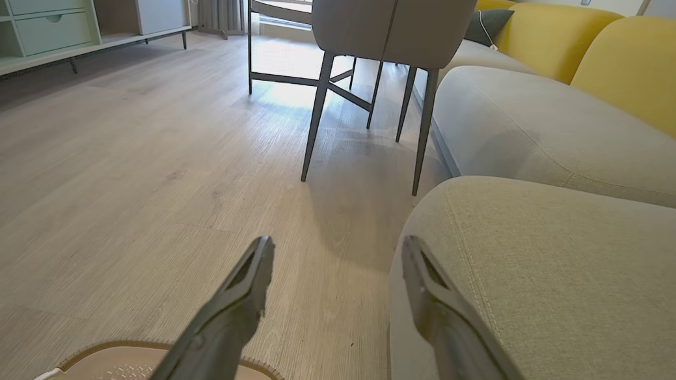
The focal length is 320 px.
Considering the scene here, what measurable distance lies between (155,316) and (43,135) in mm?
1050

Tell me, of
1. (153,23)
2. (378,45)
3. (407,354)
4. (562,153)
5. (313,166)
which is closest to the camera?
(407,354)

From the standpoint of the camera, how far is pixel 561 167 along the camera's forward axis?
0.653m

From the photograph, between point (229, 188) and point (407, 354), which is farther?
point (229, 188)

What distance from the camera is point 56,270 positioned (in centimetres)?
67.8

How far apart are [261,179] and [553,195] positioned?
33.47 inches

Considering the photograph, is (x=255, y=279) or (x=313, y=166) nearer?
(x=255, y=279)

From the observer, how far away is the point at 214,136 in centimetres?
134.1

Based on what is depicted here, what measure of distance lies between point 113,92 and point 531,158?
1920 mm

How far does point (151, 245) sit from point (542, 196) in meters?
0.820

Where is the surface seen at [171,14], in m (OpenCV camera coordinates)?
(-1.255, -1.322, 2.393)

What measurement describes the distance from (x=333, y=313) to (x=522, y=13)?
2.412m

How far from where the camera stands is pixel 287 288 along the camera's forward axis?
0.715m

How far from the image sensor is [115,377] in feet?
1.388

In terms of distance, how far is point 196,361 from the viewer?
0.065 meters

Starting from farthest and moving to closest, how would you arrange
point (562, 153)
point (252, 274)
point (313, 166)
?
point (313, 166) → point (562, 153) → point (252, 274)

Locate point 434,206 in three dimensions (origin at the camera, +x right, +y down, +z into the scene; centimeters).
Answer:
(14.7, 2.6, 49.2)

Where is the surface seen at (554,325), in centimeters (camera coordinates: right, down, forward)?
(18.4, 11.6, 27.1)

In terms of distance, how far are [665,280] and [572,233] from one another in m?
0.090

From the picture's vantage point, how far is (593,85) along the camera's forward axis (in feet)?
4.739

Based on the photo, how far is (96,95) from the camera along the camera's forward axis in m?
1.584

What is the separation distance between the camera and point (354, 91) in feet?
6.637

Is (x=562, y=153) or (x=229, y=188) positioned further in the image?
(x=229, y=188)
